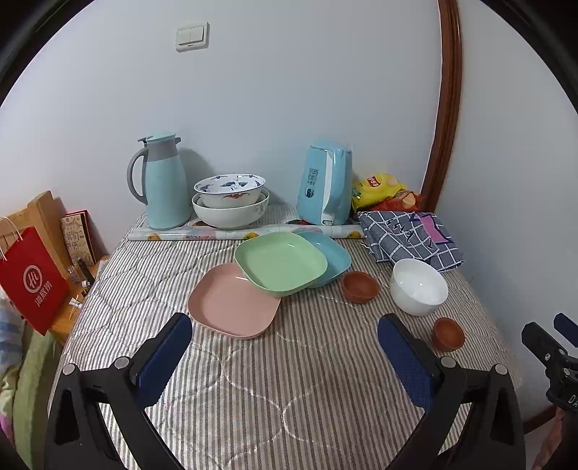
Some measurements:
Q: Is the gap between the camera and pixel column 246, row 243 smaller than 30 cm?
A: no
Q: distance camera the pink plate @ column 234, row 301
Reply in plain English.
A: About 36.2 cm.
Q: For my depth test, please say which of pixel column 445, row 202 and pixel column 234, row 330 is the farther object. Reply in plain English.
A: Pixel column 445, row 202 is more distant.
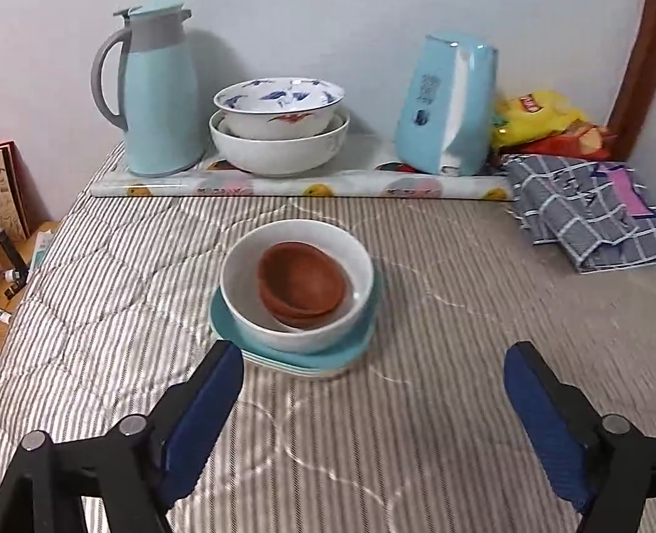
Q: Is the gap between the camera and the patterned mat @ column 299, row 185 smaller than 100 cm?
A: yes
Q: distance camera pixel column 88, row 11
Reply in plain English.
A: About 44.1 cm.
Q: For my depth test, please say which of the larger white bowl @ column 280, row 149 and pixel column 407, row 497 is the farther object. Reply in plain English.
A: The larger white bowl @ column 280, row 149 is more distant.
